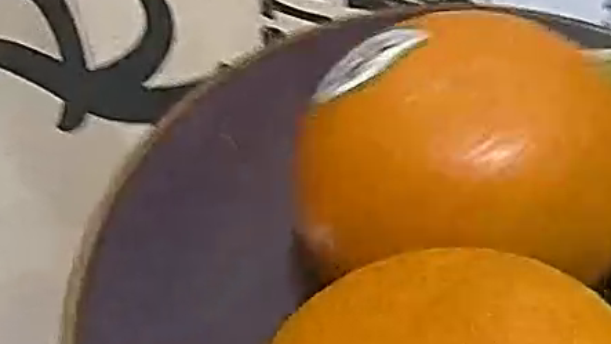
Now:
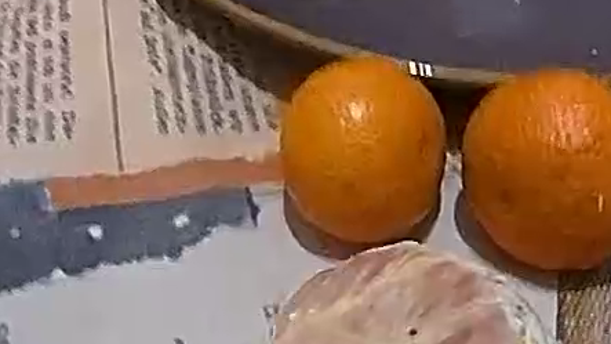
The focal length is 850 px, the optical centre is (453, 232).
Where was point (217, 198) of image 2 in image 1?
out of view
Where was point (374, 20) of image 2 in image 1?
out of view
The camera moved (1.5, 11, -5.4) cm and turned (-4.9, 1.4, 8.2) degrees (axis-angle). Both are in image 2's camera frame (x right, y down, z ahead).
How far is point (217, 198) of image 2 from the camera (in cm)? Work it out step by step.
Same point in image 1: out of view, so can't triangulate
Depth ~ 16.2 cm
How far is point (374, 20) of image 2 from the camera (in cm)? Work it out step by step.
Same point in image 1: out of view, so can't triangulate
Depth ~ 18.9 cm
